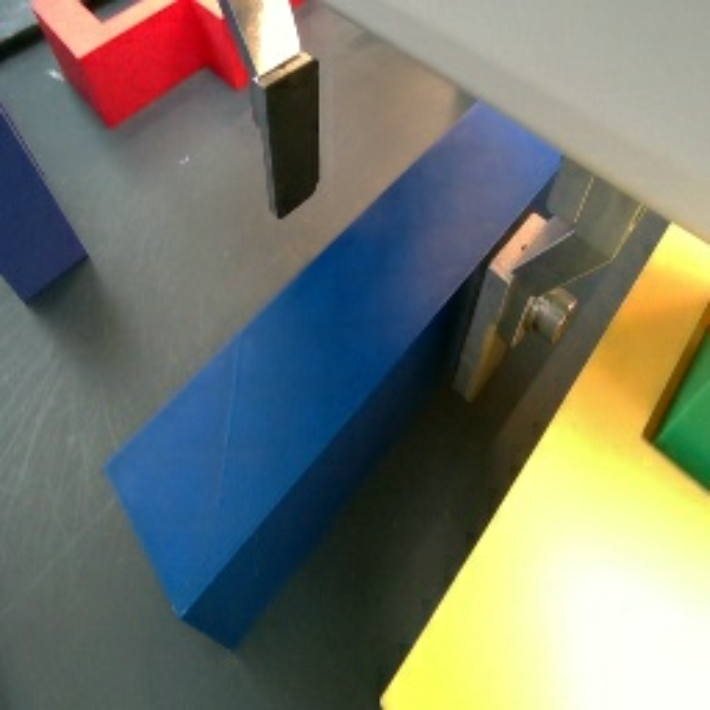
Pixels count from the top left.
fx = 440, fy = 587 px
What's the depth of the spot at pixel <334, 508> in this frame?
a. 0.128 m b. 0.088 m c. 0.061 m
a. 0.128 m
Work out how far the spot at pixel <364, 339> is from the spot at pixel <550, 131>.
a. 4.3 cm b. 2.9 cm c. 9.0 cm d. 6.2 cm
d. 6.2 cm
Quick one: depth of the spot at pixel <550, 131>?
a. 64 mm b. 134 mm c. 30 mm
a. 64 mm
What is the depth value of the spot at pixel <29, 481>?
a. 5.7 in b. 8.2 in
a. 5.7 in
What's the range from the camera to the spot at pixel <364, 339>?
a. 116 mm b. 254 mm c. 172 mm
a. 116 mm
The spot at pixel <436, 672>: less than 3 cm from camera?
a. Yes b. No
b. No
